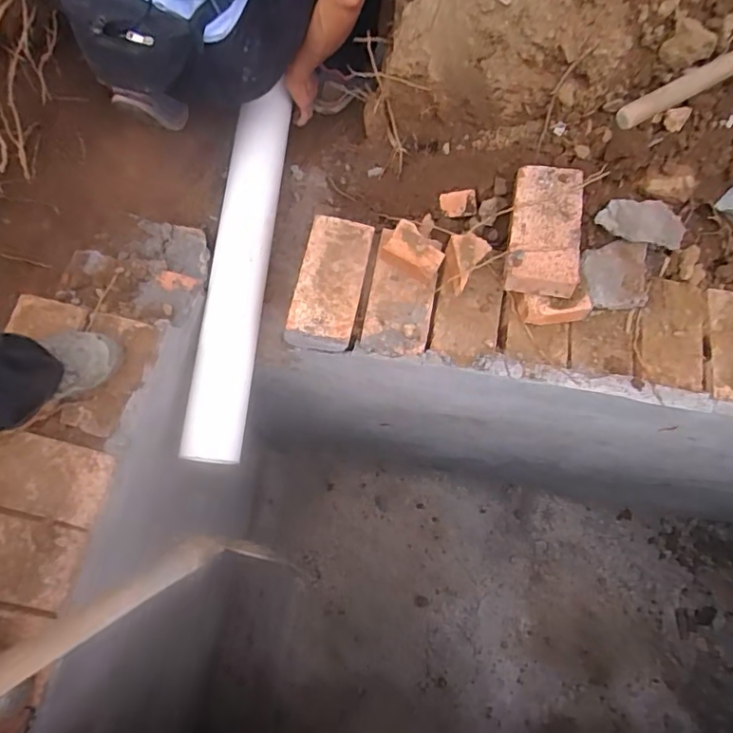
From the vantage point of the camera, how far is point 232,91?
2.925ft

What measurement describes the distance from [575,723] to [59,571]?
2058 mm

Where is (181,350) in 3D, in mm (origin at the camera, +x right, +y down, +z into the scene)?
(-345, -29, 989)

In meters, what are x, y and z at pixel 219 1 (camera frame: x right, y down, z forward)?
(-0.220, -0.547, 0.792)

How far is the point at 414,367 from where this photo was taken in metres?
0.926

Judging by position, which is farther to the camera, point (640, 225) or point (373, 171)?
point (373, 171)

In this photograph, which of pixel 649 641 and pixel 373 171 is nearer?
pixel 373 171

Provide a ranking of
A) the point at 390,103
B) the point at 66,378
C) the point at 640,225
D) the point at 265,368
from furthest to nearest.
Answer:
the point at 265,368, the point at 390,103, the point at 640,225, the point at 66,378

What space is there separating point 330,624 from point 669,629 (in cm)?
132.6

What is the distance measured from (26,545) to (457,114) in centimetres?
103.3

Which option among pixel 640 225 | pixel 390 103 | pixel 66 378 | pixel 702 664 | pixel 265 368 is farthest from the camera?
pixel 702 664

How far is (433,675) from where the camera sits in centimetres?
203.3

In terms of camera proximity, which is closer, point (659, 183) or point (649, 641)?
point (659, 183)

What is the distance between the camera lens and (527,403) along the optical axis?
1.009 meters

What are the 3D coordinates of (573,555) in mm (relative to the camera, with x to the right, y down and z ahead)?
(839, 770, 2150)

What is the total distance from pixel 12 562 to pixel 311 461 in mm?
1489

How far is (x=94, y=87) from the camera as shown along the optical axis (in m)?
1.103

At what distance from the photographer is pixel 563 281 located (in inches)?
33.12

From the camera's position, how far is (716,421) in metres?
0.910

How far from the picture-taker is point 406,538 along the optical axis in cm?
216.1

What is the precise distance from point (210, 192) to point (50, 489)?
71.8 centimetres

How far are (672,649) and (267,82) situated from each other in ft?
7.808

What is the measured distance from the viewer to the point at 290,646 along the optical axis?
2.001 metres
